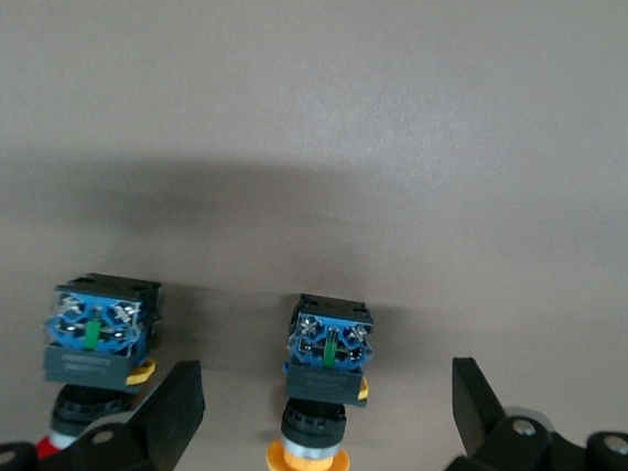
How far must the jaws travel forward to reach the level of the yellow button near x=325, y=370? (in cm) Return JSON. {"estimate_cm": 2}
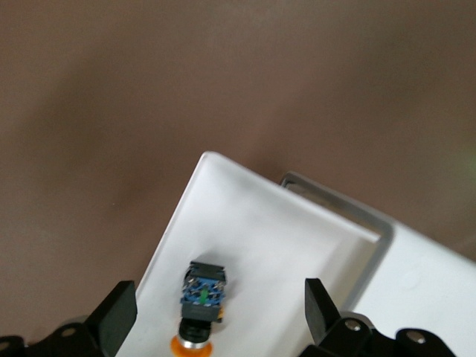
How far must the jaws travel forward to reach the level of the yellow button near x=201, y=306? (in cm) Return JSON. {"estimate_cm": 8}
